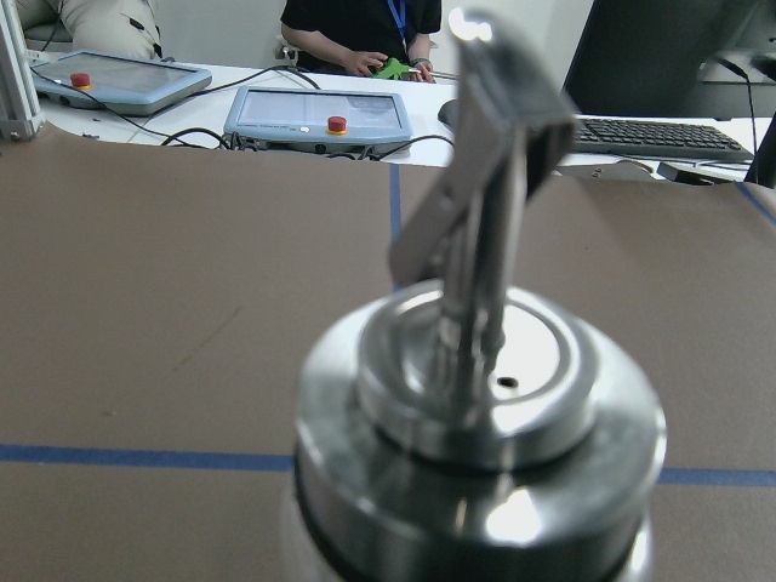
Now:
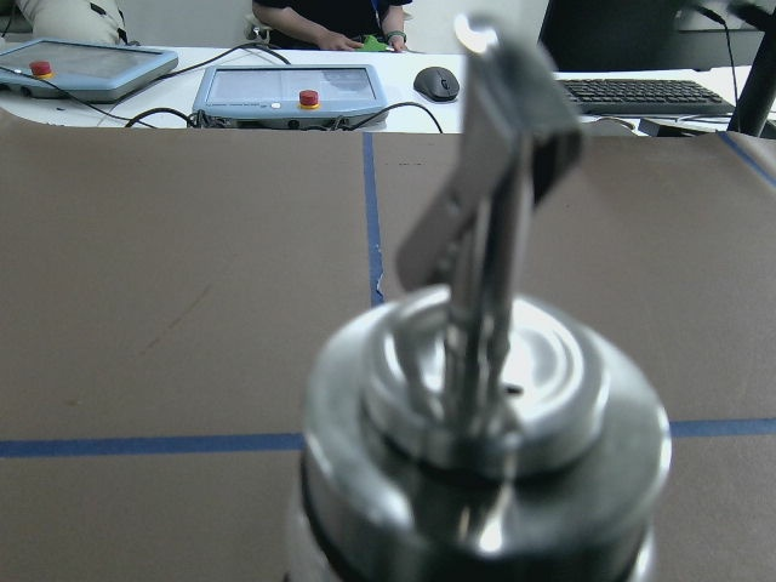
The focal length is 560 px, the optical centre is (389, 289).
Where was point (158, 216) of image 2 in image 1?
[192, 235]
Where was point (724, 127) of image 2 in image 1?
[741, 176]
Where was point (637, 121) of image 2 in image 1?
[655, 165]
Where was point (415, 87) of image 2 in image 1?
[440, 118]
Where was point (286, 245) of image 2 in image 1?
[313, 271]
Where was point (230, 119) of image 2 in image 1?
[260, 140]
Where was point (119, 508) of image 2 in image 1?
[149, 519]
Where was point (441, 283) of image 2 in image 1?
moved
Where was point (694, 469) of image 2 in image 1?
[700, 517]
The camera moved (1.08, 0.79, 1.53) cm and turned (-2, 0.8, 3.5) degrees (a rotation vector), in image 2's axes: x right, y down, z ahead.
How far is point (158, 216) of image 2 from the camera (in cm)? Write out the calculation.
Same point in image 1: (192, 235)
Lens distortion: small
With the camera's turn undone = (192, 235) rotated by (2, -0.8, -3.5) degrees = (179, 227)
Parallax in x = 179 − 158 = 21 px
Pixels from centre = 179 − 389 = -210 px
Depth = (focal length × move right − pixels from centre × move ahead) / parallax = (560 × 1.08 − (-210) × 1.53) / 21 = (604.8 − (-321.3)) / 21 = 926.1 / 21 = 44.1 cm
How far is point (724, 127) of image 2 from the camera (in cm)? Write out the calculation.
Same point in image 1: (741, 176)
Lens distortion: small
With the camera's turn undone = (741, 176) rotated by (2, -0.8, -3.5) degrees = (725, 135)
Parallax in y = 135 − 127 = 8 px, too small to triangulate
Depth ≈ 96.1 cm
